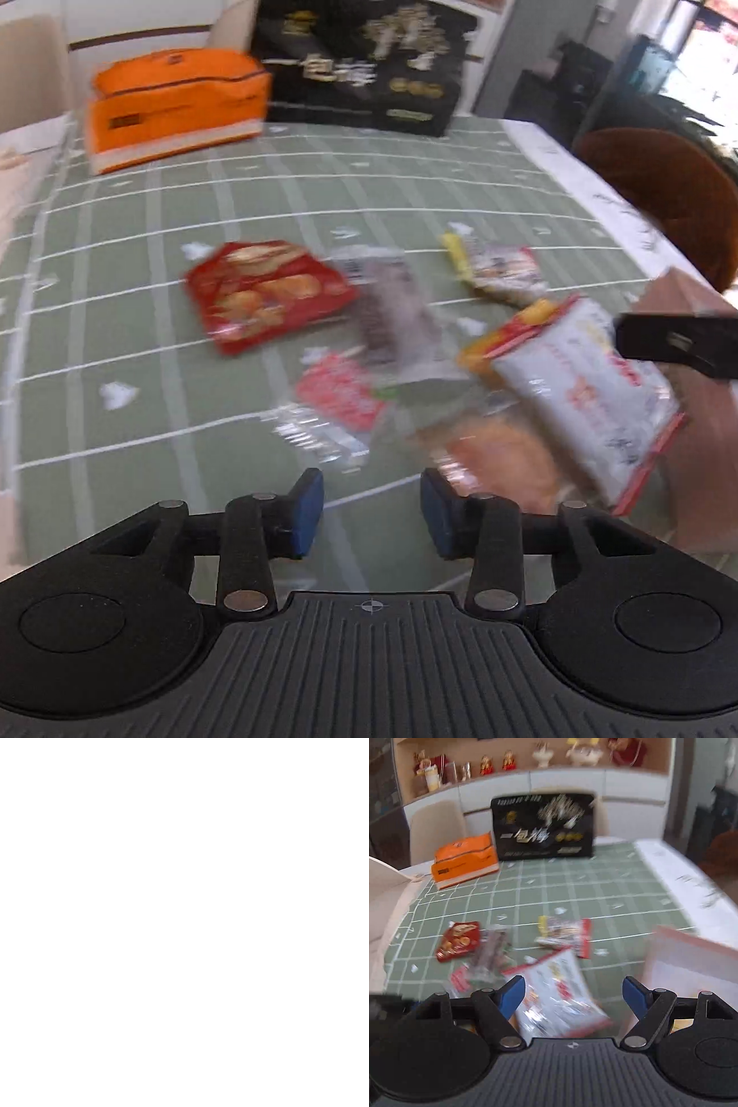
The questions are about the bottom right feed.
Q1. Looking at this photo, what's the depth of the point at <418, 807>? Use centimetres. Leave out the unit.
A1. 97.1

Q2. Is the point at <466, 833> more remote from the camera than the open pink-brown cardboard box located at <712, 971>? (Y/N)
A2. Y

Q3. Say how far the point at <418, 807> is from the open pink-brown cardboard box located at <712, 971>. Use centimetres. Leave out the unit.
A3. 152.6

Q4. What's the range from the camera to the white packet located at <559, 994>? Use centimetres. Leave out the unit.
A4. 20.7

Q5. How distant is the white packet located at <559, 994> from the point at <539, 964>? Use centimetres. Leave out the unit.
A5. 4.4

